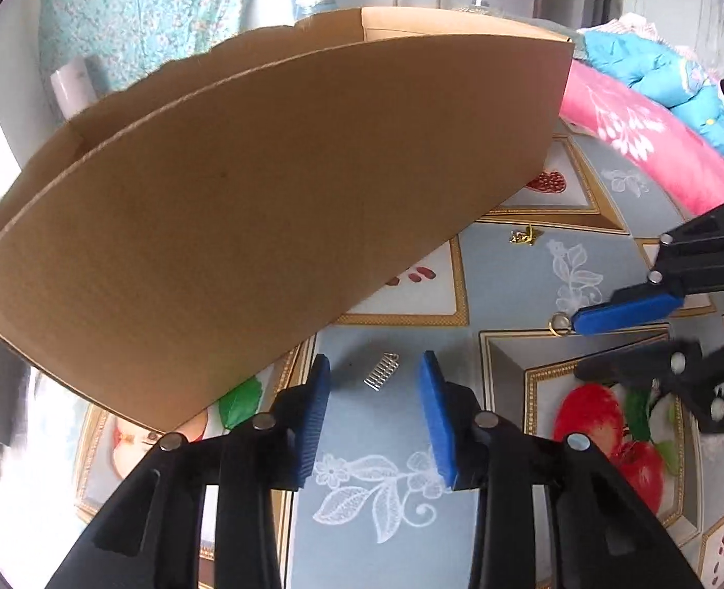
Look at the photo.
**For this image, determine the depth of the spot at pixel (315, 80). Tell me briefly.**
Around 6.0 centimeters.

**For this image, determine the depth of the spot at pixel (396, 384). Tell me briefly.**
Around 12.3 centimeters.

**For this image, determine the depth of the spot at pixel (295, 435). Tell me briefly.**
Around 7.8 centimeters.

